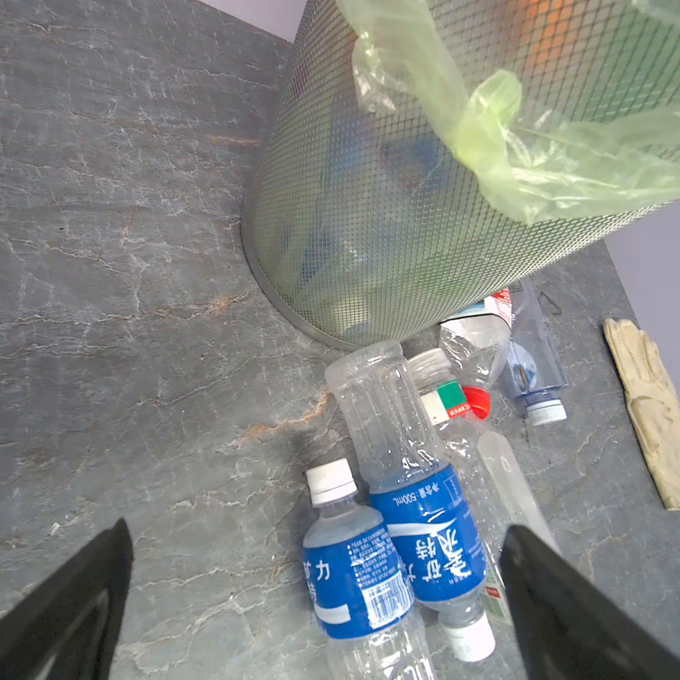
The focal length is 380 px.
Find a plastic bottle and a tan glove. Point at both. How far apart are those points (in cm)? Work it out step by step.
Plastic bottle: pixel (361, 593), depth: about 22.0 cm
Tan glove: pixel (663, 433), depth: about 50.4 cm
Difference in the image plane: about 44.0 cm
Depth difference = 50.4 - 22.0 = 28.4 cm
Distance = sqrt(difference in the image plane^2 + depth difference^2) = sqrt(44.0^2 + 28.4^2) = 52.4 cm
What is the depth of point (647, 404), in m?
0.516
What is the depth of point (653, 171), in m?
0.138
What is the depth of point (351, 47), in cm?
16.9
